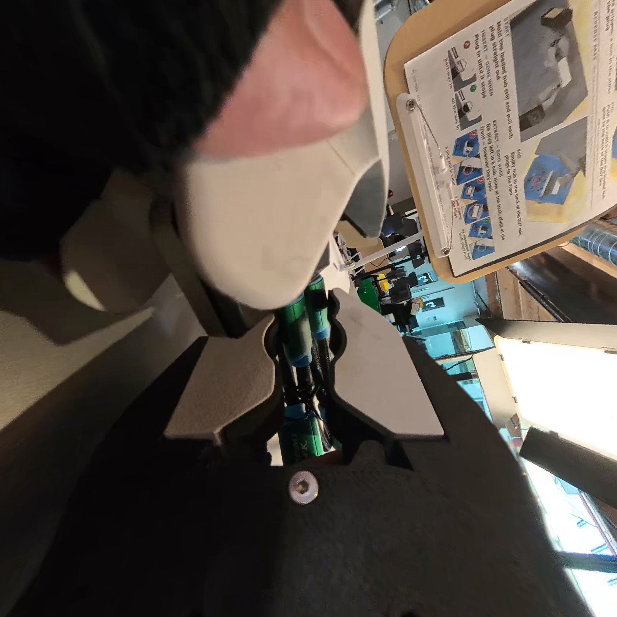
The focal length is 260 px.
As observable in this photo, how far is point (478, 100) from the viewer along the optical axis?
30.7 centimetres

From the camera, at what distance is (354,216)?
8.4 cm

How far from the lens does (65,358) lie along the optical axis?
3.43 inches

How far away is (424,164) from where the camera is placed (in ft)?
1.062

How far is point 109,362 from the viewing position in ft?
0.323

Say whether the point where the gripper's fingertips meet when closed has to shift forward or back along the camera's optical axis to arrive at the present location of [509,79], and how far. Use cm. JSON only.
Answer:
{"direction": "forward", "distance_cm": 15.3}

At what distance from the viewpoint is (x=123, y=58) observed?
29 mm

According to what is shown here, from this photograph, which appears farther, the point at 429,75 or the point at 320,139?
the point at 429,75

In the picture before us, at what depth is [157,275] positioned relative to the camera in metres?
0.087

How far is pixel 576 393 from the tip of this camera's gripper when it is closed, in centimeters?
57.6

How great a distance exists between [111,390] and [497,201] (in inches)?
18.11

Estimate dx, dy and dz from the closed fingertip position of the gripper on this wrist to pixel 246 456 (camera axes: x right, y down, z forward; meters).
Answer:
(-0.013, 0.042, -0.086)

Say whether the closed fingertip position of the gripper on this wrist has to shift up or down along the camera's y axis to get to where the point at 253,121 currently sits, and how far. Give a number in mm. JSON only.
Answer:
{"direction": "up", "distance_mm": 16}

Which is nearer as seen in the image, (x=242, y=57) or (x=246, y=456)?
(x=242, y=57)

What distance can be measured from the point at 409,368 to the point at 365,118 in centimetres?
6.7

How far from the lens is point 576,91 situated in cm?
30.5

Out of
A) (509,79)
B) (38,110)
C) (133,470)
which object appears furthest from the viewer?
(509,79)

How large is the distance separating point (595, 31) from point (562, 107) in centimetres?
6.8

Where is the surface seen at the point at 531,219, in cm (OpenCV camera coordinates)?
(31.6, -12.7, 36.7)

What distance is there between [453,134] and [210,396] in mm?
408

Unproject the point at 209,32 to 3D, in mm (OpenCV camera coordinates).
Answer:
(-11, -31, 30)

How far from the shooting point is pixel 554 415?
50.1cm

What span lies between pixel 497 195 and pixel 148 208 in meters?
0.430

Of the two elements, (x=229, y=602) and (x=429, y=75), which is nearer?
(x=229, y=602)

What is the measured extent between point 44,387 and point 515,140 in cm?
48.1

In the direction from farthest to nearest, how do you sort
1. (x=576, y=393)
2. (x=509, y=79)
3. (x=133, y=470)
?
(x=576, y=393) > (x=509, y=79) > (x=133, y=470)

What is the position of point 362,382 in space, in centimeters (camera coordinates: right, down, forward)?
(1.6, 2.2, 7.6)
